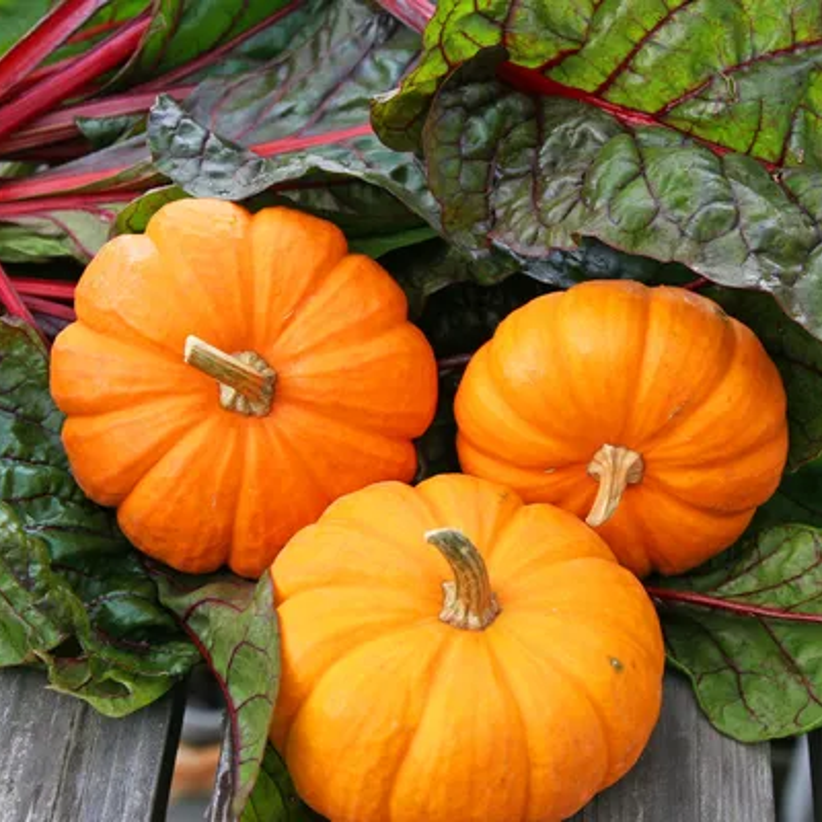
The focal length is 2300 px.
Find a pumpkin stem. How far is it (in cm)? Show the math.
Position in the image: (465, 584)
Edge pixels: (449, 529), (479, 629)
Apparent span = √((479 - 449)² + (629 - 529)²) = 104 px
Real span ≈ 2.1 cm
Distance from the camera = focal length × real span / apparent span = 2300 × 2.1 / 104 = 46.4 cm
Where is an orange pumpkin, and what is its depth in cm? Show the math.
Position in the image: (241, 381)
Edge pixels: (68, 446), (405, 315)
Apparent span = √((405 - 68)² + (446 - 315)²) = 362 px
Real span ≈ 7.9 cm
Distance from the camera = focal length × real span / apparent span = 2300 × 7.9 / 362 = 50.2 cm
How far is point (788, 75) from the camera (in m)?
0.485
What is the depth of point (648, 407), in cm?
48.8
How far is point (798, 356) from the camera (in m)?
0.508
